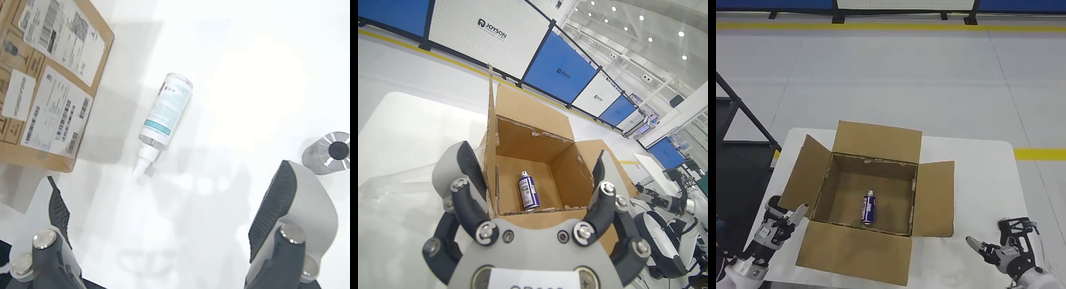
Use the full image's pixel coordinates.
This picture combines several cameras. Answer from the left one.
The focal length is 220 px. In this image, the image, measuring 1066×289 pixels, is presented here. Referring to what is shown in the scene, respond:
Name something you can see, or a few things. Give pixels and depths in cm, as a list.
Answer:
- small metal cylinder (331, 152): 21.0 cm
- white spray bottle (164, 113): 28.0 cm

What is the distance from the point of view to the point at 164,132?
0.282 meters

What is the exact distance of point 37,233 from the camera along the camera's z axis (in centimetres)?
8.1

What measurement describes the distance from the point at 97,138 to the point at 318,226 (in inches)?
12.48

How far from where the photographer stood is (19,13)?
215 millimetres

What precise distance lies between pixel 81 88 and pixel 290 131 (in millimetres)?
287

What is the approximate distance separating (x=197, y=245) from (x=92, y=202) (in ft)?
0.532

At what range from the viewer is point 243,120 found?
287 mm

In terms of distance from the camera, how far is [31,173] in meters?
0.363

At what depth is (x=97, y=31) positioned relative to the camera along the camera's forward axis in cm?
33.1

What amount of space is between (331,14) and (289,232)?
33.3 cm

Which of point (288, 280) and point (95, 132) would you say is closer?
point (288, 280)

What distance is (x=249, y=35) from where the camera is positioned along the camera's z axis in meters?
0.305

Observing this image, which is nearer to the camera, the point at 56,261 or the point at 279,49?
the point at 56,261

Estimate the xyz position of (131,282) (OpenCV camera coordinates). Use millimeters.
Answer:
(-58, 185, 288)

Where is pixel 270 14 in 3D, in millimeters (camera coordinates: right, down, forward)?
(130, -177, 303)

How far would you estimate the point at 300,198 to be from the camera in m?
0.076
